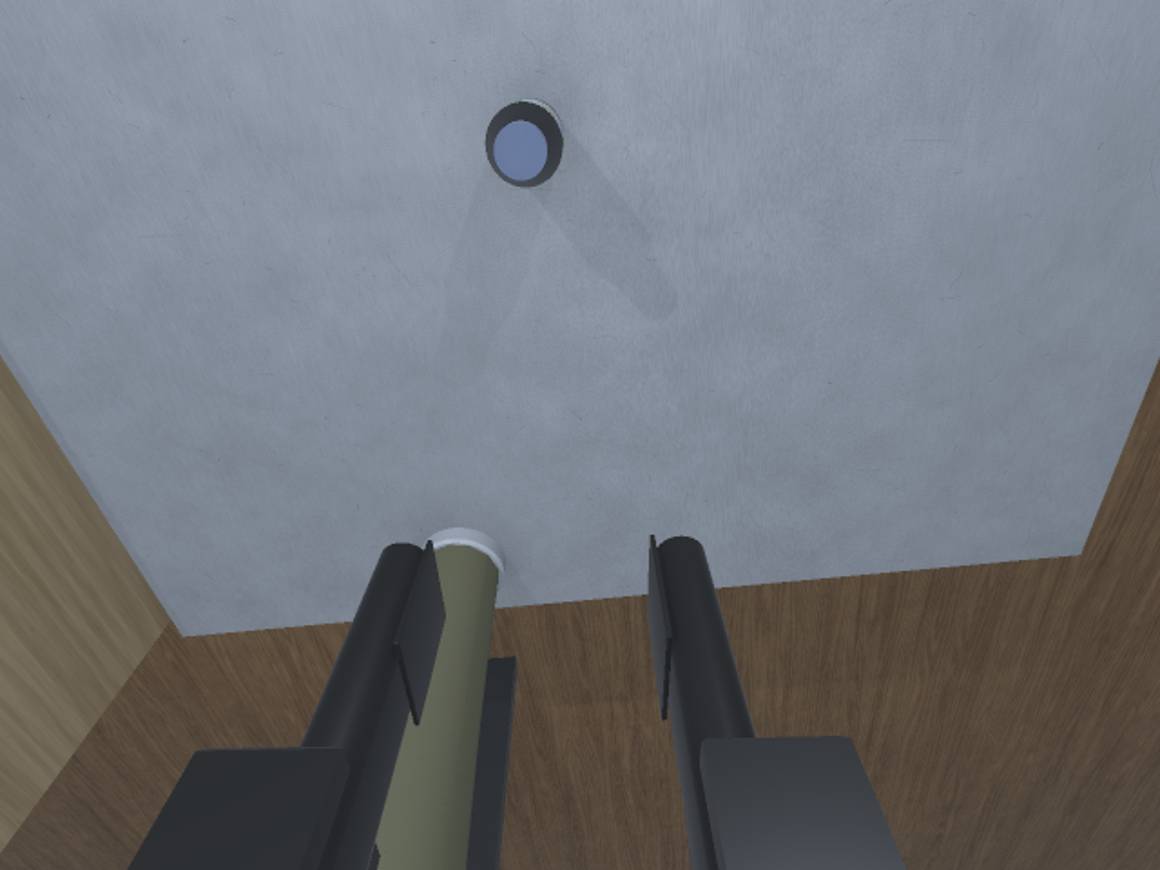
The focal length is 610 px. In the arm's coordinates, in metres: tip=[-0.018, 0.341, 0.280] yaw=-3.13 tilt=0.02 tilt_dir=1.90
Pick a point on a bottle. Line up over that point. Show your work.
Bottle: at (524, 142)
Going straight down, the gripper lands at: (563, 221)
Offset right in the image ≈ -0.018 m
Offset up in the image ≈ 0.063 m
Image right, in the arm's axes = (cos(yaw), sin(yaw)) = (cos(-3.13), sin(-3.13)) = (-1.000, -0.012)
Image up, in the arm's axes = (-sin(yaw), cos(yaw)) = (0.012, -1.000)
Move = offset right × image right + offset up × image up = -0.018 × (-1.000, -0.012) + 0.063 × (0.012, -1.000) = (0.019, -0.063) m
Target = tip + move = (-0.018, 0.341) + (0.019, -0.063) = (0.001, 0.278) m
Length of the move = √(0.019² + (-0.063)²) = 0.066 m
Already lined up (within 0.02 m)? 0.066 ≥ 0.02, so no
